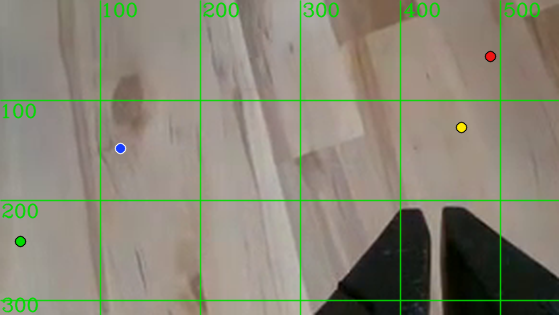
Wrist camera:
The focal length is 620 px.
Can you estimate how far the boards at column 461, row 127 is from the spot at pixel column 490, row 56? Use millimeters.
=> 38
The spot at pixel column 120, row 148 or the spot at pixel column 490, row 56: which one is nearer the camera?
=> spot at pixel column 490, row 56
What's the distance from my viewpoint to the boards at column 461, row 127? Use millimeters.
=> 271
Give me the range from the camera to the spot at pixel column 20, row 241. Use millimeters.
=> 320
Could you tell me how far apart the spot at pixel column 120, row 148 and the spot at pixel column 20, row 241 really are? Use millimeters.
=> 63
